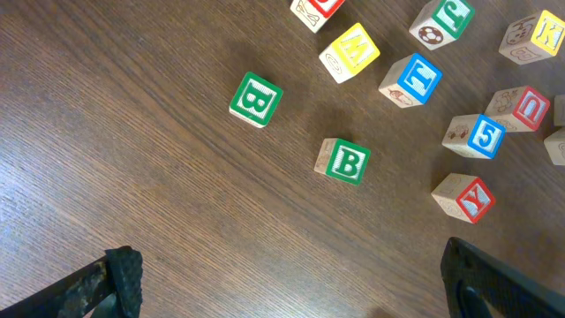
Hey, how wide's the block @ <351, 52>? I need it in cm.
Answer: 2.8 centimetres
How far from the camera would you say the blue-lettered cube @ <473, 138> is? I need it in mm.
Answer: 238 millimetres
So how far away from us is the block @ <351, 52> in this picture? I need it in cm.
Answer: 21.6 centimetres
